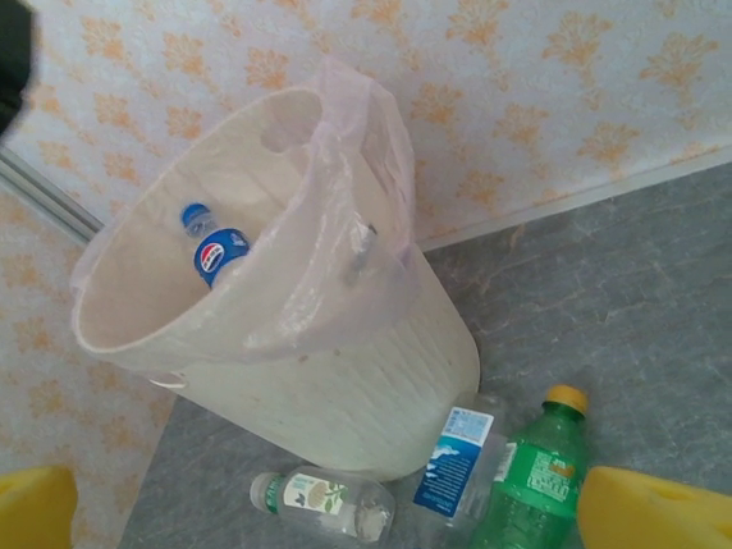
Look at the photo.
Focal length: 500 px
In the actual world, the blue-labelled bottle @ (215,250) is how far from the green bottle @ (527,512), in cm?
34.0

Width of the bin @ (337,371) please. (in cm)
34.5

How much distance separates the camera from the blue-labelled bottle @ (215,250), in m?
0.474

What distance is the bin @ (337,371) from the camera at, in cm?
35.6

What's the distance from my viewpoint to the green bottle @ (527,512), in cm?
35.2

